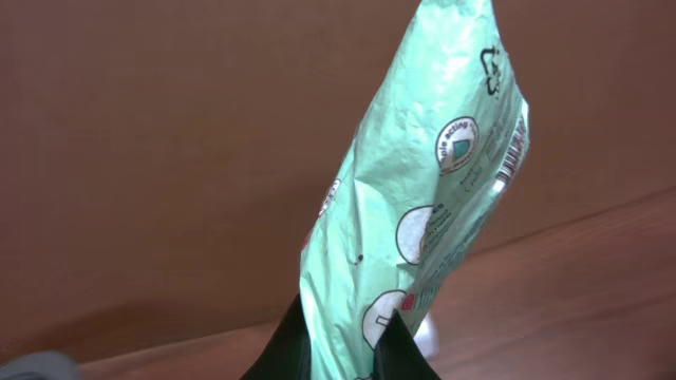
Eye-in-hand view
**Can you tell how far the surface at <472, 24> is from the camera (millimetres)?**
approximately 64mm

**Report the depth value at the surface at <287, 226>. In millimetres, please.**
approximately 500mm

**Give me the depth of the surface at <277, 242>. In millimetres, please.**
approximately 515mm

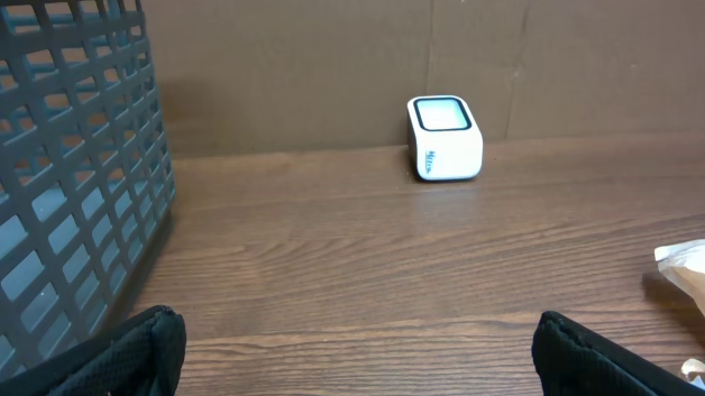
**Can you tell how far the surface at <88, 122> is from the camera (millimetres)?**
approximately 255mm

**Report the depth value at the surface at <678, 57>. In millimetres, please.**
approximately 578mm

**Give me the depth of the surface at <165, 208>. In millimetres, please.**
approximately 384mm

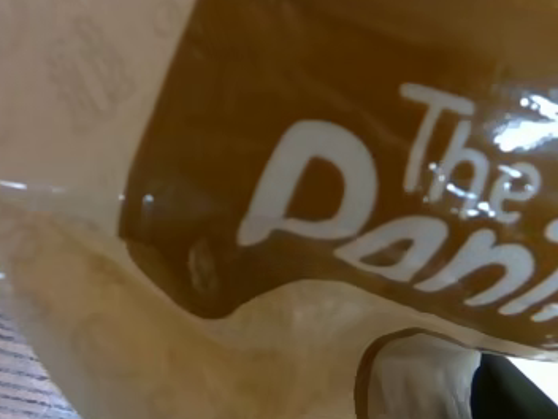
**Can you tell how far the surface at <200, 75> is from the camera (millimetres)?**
approximately 72mm

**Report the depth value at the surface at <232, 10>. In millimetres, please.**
approximately 69mm

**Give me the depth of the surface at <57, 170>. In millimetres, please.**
approximately 77mm

